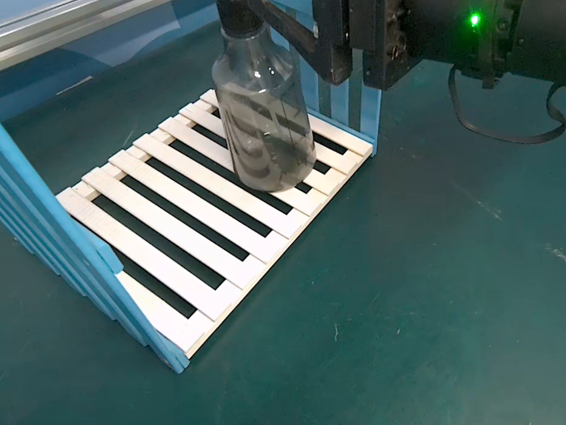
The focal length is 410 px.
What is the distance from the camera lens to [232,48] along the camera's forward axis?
1.026 ft

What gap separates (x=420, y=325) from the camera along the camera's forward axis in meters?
0.314

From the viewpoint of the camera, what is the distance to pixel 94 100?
0.514 metres

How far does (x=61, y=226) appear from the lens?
0.198 m

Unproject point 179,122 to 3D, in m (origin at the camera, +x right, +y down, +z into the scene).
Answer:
(-0.105, -0.089, 0.471)

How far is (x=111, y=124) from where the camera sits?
1.592 ft

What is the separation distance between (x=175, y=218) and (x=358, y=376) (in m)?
0.212

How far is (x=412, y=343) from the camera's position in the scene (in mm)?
306

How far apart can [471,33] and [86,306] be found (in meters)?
0.333

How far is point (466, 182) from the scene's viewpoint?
0.395 m

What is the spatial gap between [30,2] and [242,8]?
1.183 feet

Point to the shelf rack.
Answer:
(5, 172)

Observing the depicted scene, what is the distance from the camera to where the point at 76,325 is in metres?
0.349

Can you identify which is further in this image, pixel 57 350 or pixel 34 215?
pixel 57 350

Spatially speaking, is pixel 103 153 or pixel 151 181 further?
pixel 103 153

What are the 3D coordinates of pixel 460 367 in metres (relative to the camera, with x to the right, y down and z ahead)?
(0.136, 0.112, 0.290)

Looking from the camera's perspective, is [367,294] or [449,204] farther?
[449,204]

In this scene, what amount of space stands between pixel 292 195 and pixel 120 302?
0.185 metres
